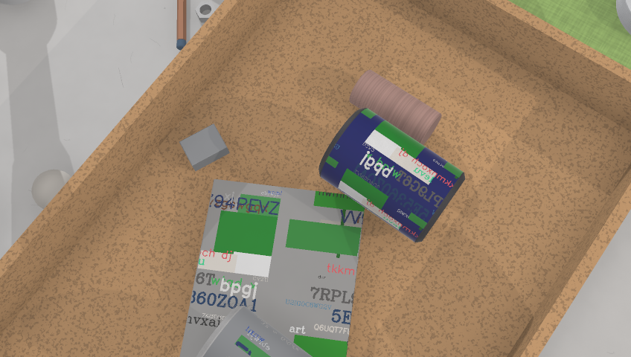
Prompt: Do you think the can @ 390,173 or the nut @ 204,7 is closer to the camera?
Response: the can

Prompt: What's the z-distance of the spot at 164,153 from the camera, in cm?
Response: 70.3 cm

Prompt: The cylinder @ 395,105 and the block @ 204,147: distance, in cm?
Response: 18.5 cm

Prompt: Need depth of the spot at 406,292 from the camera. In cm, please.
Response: 64.7 cm

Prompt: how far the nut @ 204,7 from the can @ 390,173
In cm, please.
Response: 29.3 cm

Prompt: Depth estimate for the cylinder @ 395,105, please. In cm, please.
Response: 66.7 cm

